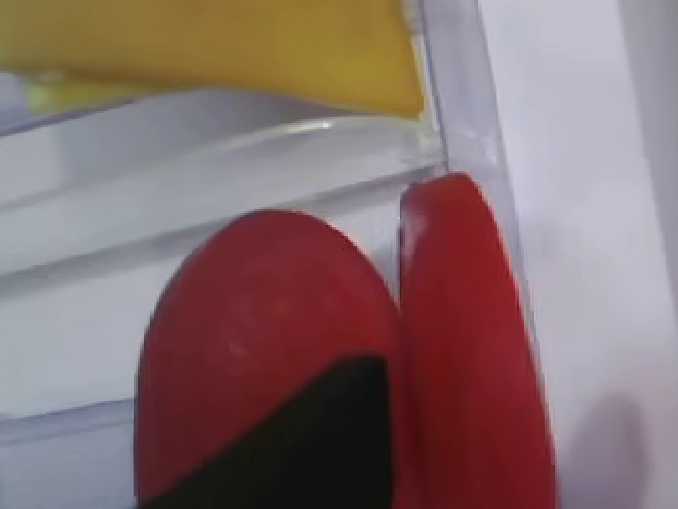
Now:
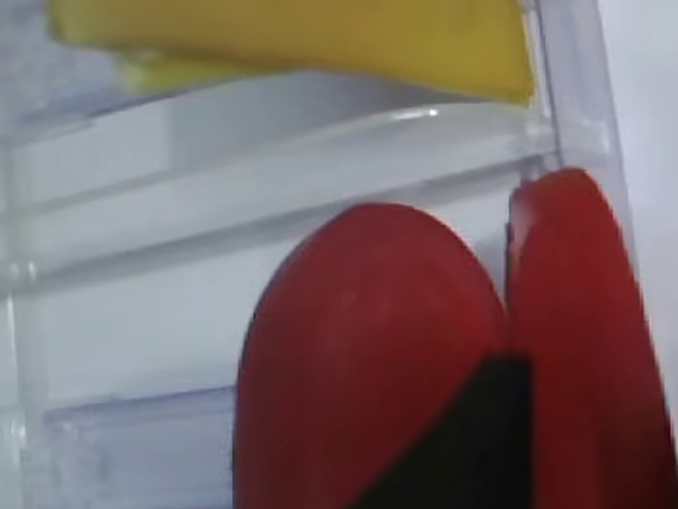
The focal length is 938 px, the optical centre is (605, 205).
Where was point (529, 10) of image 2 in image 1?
[417, 33]
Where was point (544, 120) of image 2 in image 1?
[433, 132]
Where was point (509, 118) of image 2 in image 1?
[401, 131]
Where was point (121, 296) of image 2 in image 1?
[17, 313]
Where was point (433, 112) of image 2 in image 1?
[325, 124]
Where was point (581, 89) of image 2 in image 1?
[469, 106]
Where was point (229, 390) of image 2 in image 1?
[128, 403]
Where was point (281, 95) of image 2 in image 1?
[179, 113]
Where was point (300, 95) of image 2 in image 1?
[198, 113]
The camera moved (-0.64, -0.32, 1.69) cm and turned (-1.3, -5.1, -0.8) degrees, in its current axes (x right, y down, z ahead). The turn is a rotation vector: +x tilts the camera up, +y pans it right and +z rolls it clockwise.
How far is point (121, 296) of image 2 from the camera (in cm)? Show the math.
Same point in image 1: (17, 313)
Lens distortion: too large to triangulate
Depth by eye ≈ 24.7 cm
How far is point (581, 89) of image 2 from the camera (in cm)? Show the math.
Same point in image 1: (469, 106)
Lens distortion: small
Without the rotation = (469, 106) rotated by (1.3, 5.1, 0.8) degrees = (555, 84)
Disparity in x = 555 - 581 = -26 px
Pixels from centre = 555 - 605 = -50 px
Depth = (focal length * move right - pixels from centre * move ahead) / disparity = (938 * (-0.64) - (-50) * 1.69) / (-26) = (-600.32 - (-84.5)) / (-26) = -515.82 / (-26) = 19.8 cm
